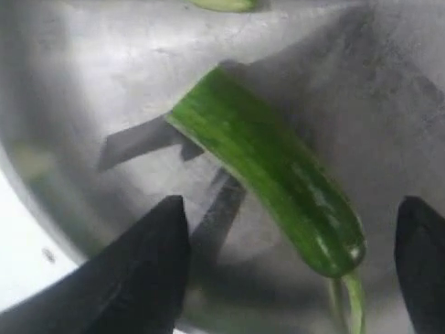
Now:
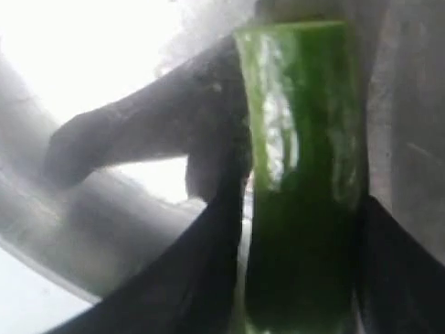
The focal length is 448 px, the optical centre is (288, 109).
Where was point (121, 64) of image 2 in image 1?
[146, 82]
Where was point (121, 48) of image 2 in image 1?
[150, 71]
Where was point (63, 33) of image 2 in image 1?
[114, 51]
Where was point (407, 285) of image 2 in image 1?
on the gripper
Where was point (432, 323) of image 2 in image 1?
on the gripper
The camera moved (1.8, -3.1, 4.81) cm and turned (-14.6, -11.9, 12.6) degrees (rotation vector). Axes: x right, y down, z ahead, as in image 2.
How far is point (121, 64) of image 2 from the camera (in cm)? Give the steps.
Match in image 1: (146, 82)
Lens distortion: small
Without the rotation = (146, 82) rotated by (14.6, 11.9, -12.6) degrees = (225, -10)
Shift in x = 225 - 121 = 104 px
Pixels from centre = 225 - 288 = -63 px
Depth = (focal length * move right - pixels from centre * move ahead) / shift = (448 * 1.8 - (-63) * 4.81) / 104 = (806.4 - (-303.03)) / 104 = 1109.43 / 104 = 10.7 cm
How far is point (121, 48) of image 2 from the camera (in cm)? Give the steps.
Match in image 1: (150, 71)
Lens distortion: small
Without the rotation = (150, 71) rotated by (14.6, 11.9, -12.6) degrees = (225, -22)
Shift in x = 225 - 121 = 104 px
Pixels from centre = 225 - 288 = -63 px
Depth = (focal length * move right - pixels from centre * move ahead) / shift = (448 * 1.8 - (-63) * 4.81) / 104 = (806.4 - (-303.03)) / 104 = 1109.43 / 104 = 10.7 cm
